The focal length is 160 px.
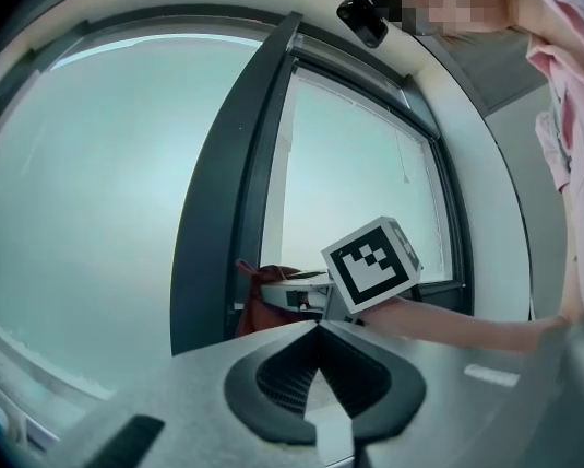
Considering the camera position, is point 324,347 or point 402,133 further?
point 402,133

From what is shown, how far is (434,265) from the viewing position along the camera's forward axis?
20.91 inches

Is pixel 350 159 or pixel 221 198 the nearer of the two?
pixel 221 198

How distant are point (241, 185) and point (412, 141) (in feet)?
3.238

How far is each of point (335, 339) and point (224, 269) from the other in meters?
0.178

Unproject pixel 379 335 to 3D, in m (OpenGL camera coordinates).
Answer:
(0.048, -0.057, -0.075)

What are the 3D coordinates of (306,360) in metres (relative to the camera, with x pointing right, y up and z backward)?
(0.007, -0.078, -0.086)

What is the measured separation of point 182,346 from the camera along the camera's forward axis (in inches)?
6.70

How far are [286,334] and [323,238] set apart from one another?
13.10 inches

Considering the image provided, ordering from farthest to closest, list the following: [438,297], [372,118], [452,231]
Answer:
[372,118] → [452,231] → [438,297]

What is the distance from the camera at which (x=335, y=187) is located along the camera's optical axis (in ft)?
1.538

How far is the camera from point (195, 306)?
0.191m

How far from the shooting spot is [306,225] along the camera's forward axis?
0.403m

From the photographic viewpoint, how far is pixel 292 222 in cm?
39.5

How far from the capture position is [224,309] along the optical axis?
0.204 meters

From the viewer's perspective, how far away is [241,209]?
27.6cm

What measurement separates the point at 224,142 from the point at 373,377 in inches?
13.97

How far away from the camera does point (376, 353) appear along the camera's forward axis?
0.196 ft

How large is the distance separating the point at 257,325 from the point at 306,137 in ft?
1.758

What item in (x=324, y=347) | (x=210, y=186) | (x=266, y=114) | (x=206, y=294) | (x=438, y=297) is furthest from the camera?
(x=438, y=297)

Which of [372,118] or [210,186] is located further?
[372,118]

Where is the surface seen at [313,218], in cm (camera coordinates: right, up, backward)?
(5.5, 4.1, -41.6)

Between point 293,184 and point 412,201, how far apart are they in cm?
52.5
